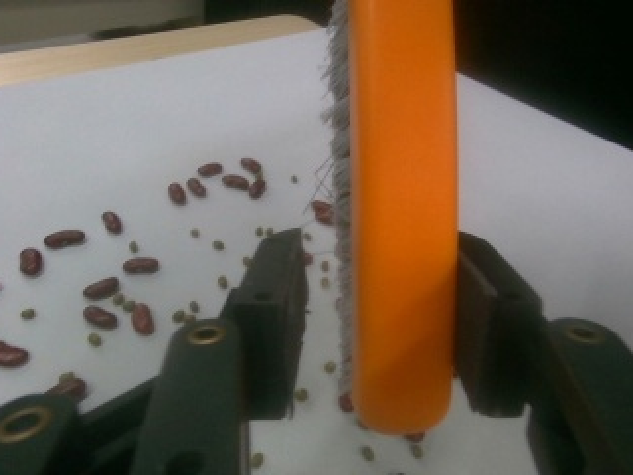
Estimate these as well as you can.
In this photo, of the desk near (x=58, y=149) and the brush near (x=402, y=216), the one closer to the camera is the brush.
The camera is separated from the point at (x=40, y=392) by 16.3 cm.
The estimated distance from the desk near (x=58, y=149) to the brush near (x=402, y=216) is 26.3 cm.
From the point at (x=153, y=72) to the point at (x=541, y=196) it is 32.6 cm.
